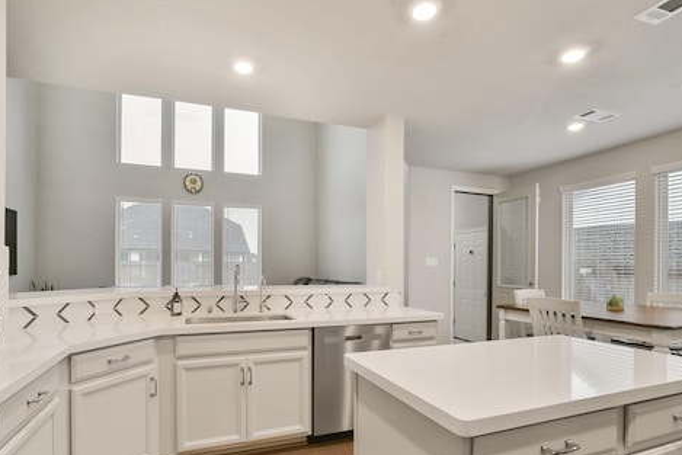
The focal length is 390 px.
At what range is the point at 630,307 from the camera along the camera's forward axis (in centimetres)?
352

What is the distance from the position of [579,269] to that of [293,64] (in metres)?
4.30

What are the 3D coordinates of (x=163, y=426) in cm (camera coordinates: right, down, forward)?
(-103, 115, 209)

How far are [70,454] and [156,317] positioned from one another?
3.29ft

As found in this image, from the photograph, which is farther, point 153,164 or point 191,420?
point 153,164

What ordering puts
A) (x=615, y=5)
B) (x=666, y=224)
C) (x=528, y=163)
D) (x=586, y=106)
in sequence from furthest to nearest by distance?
(x=528, y=163) > (x=666, y=224) > (x=586, y=106) > (x=615, y=5)

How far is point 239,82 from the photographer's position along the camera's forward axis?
280 centimetres

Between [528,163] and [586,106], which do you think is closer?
[586,106]

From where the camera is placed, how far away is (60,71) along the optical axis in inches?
101

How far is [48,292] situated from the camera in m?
2.18

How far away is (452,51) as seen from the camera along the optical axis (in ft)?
8.20

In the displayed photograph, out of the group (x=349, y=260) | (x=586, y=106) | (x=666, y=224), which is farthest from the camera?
(x=349, y=260)

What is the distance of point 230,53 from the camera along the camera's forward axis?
2422 millimetres

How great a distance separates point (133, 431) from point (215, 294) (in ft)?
3.52

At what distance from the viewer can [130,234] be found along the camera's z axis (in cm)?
669

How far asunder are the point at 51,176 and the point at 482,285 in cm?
710

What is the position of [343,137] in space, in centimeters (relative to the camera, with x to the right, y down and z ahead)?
(2, -154, 697)

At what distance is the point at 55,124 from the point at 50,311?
5869 millimetres

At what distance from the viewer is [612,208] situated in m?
4.60

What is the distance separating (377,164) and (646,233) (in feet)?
9.68

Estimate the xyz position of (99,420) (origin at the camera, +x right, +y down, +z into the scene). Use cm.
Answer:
(-116, 93, 172)

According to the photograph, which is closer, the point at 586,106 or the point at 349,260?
the point at 586,106

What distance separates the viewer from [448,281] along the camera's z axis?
17.4ft
